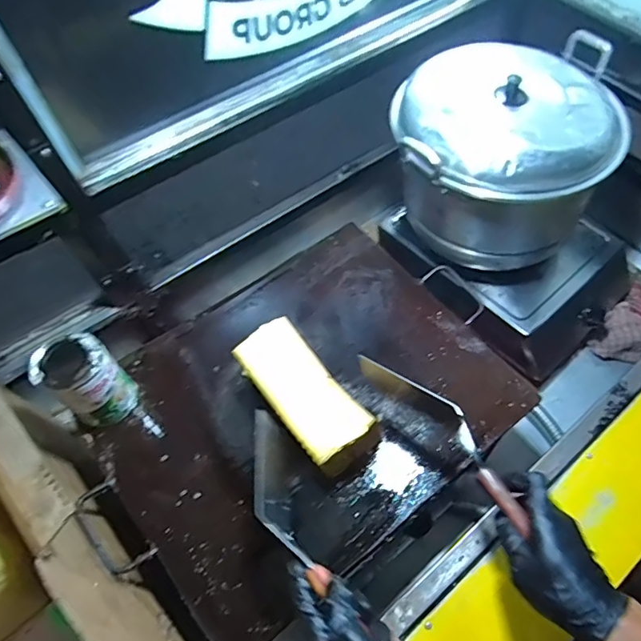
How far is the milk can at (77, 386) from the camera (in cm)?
60.6
